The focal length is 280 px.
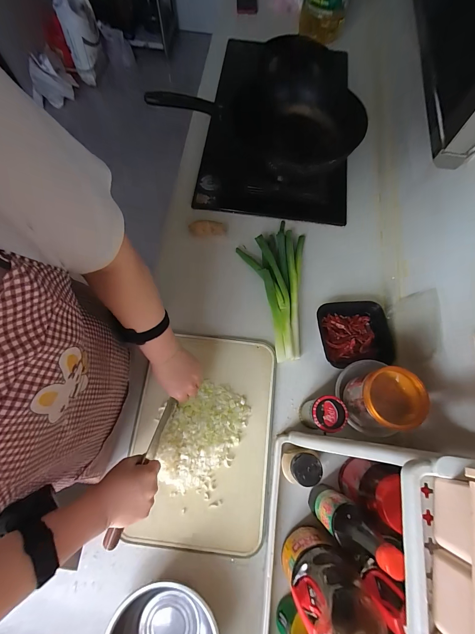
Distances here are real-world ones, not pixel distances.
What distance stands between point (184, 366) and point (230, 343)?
0.545ft

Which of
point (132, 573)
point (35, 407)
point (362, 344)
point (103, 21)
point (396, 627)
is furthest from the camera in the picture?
point (103, 21)

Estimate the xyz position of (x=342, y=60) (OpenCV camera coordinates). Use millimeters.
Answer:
(338, -828, 936)

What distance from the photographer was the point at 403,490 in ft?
1.007

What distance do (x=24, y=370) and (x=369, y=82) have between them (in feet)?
5.313

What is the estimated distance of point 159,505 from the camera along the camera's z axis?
521mm

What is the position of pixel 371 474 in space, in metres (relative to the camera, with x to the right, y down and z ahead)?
(0.230, 0.273, 0.475)

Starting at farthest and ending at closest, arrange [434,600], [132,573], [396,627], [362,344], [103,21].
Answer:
[103,21] > [362,344] > [132,573] > [396,627] > [434,600]

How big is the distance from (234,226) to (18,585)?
30.00 inches

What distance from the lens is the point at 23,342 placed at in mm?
205

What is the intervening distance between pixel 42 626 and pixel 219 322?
0.644 metres

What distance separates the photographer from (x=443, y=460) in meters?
0.302

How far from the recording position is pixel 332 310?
666 millimetres

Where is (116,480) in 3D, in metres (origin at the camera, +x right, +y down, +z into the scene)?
(-0.179, 0.243, 0.397)

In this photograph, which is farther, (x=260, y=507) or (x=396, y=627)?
(x=260, y=507)

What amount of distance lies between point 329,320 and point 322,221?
11.59 inches

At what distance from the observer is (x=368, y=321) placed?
0.668 m

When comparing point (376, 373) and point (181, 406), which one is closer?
point (376, 373)

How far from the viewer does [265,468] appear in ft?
1.799

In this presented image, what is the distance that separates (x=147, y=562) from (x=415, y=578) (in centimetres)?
45.3

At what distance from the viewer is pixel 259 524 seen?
51.7 centimetres

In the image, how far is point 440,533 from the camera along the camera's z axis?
0.940ft

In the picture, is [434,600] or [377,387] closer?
[434,600]
